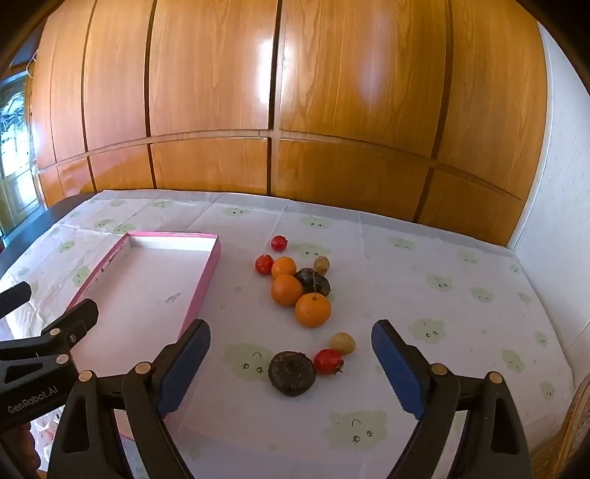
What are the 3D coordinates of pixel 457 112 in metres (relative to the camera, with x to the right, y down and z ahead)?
(0.383, -0.333, 0.331)

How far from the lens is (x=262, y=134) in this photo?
1.557 ft

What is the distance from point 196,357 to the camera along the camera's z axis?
9.0 centimetres

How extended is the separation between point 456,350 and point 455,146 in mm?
451

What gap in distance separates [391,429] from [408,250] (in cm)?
33.5

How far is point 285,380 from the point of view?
0.181m

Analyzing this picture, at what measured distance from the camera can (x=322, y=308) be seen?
9.70 inches

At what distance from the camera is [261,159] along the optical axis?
1.663 ft

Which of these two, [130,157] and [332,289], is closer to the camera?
[332,289]

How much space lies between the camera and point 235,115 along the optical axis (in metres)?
0.445

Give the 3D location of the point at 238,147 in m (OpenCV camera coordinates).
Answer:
(-0.127, -0.268, 0.495)

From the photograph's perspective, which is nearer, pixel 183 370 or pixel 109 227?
pixel 183 370

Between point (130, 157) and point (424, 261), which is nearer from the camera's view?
point (424, 261)

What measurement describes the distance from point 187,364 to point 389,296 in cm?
29.5

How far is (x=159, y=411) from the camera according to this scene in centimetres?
5.1

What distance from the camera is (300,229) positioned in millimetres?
427

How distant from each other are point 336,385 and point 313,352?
4.6 centimetres

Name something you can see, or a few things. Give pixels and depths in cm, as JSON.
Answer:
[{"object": "tablecloth", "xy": [423, 265], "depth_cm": 36.9}]
